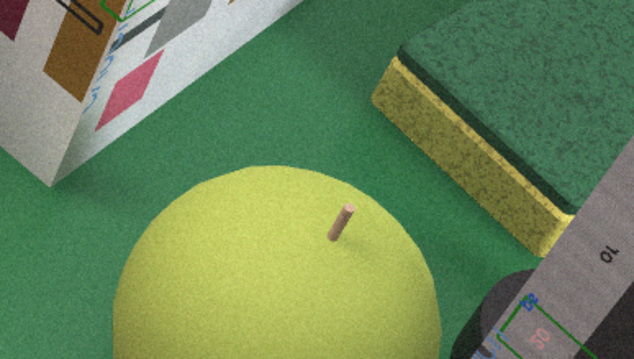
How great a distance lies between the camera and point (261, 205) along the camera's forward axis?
430mm

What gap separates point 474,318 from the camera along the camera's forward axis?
19.87 inches

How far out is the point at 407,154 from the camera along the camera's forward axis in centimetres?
55.6

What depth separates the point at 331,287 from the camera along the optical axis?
421mm

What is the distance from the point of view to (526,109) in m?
0.547

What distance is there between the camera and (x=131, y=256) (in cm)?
44.3

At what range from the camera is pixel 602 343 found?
0.331 metres
